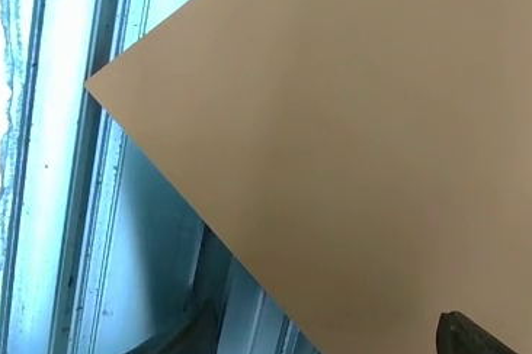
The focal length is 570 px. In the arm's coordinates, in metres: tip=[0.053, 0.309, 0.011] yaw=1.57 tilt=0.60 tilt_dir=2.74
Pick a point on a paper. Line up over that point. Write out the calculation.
Paper: at (426, 109)
Where the gripper would land: (326, 314)
Gap right in the image ≈ 0.025 m
Gap up in the image ≈ 0.054 m
Image right, in the arm's axes = (cos(yaw), sin(yaw)) = (cos(1.57), sin(1.57)) = (0.001, 1.000)
Image up, in the arm's axes = (-sin(yaw), cos(yaw)) = (-1.000, 0.001)
Move = gap right * image right + gap up * image up = 0.025 * (0.001, 1.000) + 0.054 * (-1.000, 0.001) = (-0.054, 0.025) m
New position = tip + move = (0.053, 0.309) + (-0.054, 0.025) = (-0.001, 0.334) m
Distance to move = sqrt((-0.054)^2 + 0.025^2) = 0.060 m
Lined up before moving (within 0.02 m)? 0.060 >= 0.02, so no
